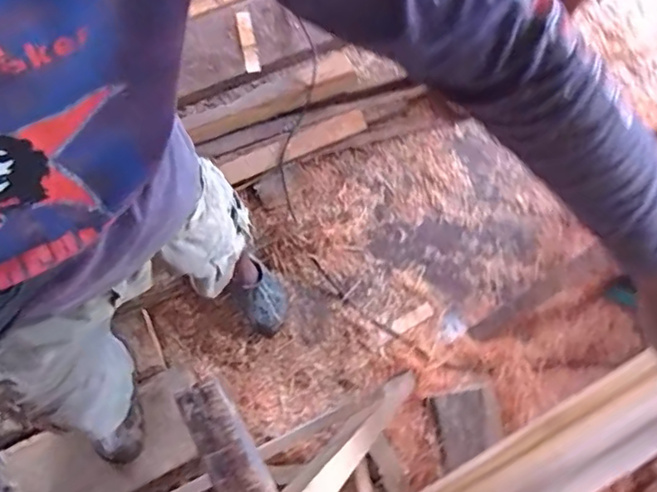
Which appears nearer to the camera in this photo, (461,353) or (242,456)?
(242,456)

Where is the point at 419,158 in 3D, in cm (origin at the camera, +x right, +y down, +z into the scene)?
(26.1, -25.2, 156.9)

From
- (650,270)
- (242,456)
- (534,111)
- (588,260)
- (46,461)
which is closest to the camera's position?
(534,111)

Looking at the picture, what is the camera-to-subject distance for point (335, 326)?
4.751 ft

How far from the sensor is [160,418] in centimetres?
128.7

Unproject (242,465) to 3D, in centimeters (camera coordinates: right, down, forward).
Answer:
(-10.1, 25.5, 65.0)

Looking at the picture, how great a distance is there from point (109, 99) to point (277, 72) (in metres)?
1.21

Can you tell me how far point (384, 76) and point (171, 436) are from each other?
3.620ft

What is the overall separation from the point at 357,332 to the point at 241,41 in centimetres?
85.3

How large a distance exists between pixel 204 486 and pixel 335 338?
518 millimetres

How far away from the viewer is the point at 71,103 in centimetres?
33.7

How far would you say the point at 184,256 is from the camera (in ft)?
2.38

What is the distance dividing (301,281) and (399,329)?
0.29m

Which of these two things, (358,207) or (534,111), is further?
(358,207)

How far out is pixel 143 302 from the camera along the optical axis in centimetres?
136.7

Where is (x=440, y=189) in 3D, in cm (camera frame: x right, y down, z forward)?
(31.8, -16.1, 156.4)

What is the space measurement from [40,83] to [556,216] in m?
1.47

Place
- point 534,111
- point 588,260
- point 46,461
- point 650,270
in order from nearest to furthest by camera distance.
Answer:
point 534,111, point 650,270, point 46,461, point 588,260

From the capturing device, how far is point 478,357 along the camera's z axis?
4.684 feet

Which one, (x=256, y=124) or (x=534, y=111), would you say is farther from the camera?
(x=256, y=124)

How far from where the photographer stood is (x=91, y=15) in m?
0.28

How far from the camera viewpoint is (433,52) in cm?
32.0

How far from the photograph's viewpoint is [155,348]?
137.3 cm
